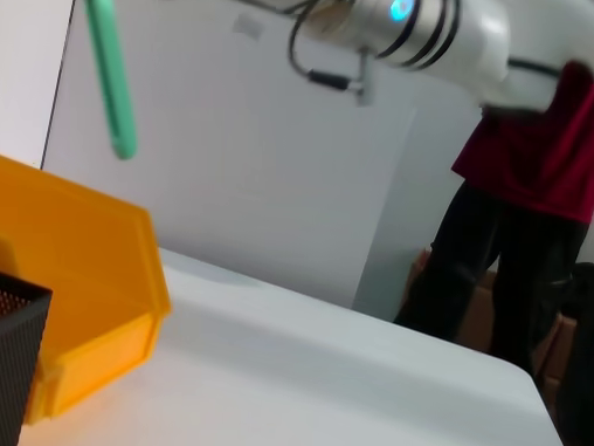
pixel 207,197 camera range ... 83 cm.
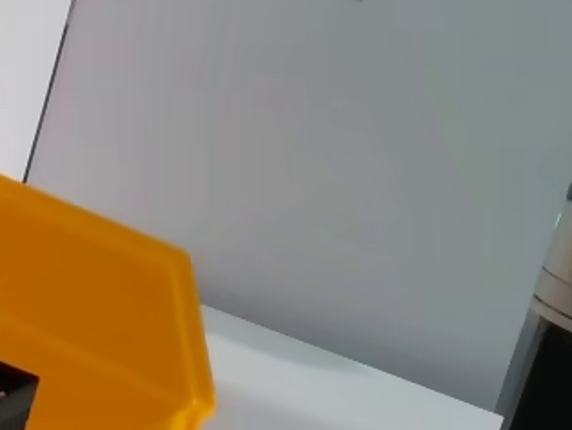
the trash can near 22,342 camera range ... 51 cm.
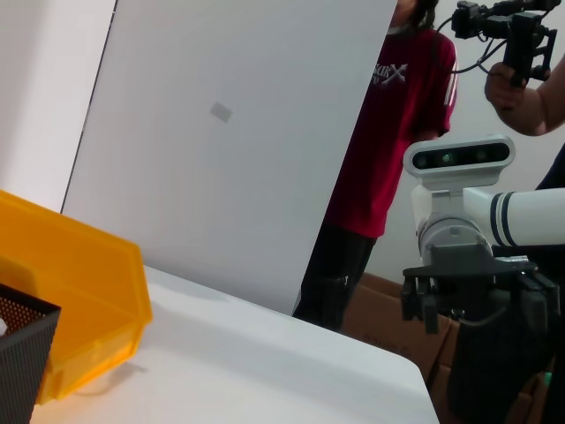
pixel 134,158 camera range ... 84 cm.
